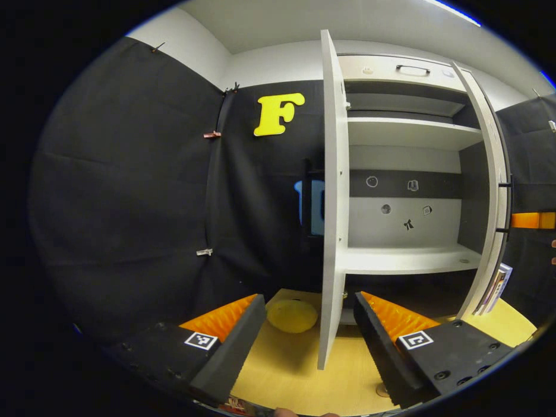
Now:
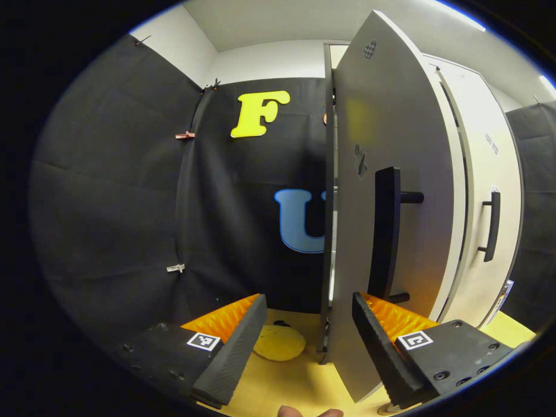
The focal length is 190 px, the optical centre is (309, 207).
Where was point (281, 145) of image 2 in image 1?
[299, 142]
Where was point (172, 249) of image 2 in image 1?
[202, 235]
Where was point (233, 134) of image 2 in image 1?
[255, 133]
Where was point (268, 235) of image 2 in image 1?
[289, 222]
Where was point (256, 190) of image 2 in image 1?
[278, 182]
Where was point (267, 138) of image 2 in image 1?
[287, 136]
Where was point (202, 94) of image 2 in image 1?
[224, 96]
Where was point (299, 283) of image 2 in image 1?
[316, 265]
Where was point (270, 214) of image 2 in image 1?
[291, 203]
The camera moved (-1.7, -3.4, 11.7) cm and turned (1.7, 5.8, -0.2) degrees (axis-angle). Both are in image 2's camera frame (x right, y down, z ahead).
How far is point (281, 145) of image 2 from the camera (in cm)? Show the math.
In image 1: (299, 142)
Lens distortion: too large to triangulate
Depth ≈ 84.7 cm
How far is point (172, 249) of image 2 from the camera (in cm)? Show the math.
In image 1: (202, 235)
Lens distortion: too large to triangulate
Depth ≈ 70.6 cm
